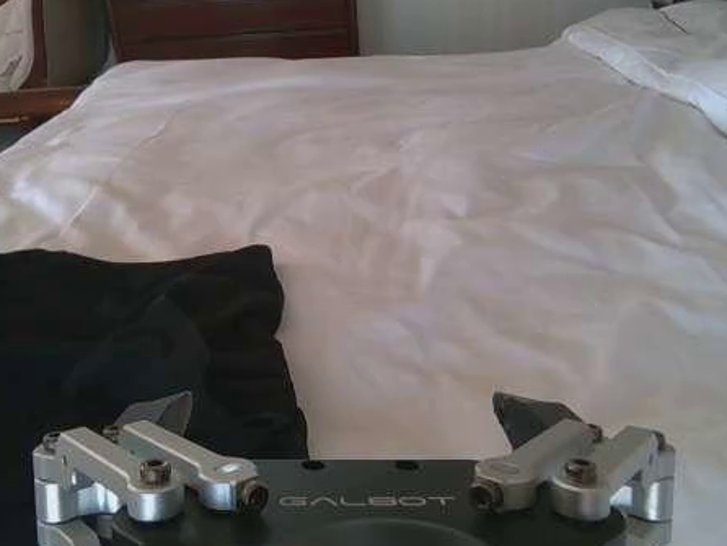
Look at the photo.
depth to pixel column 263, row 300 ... 499mm.
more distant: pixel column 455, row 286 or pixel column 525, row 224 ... Pixel column 525, row 224.
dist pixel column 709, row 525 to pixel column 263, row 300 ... 319mm.
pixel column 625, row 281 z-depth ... 567mm.
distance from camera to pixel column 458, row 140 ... 845mm.
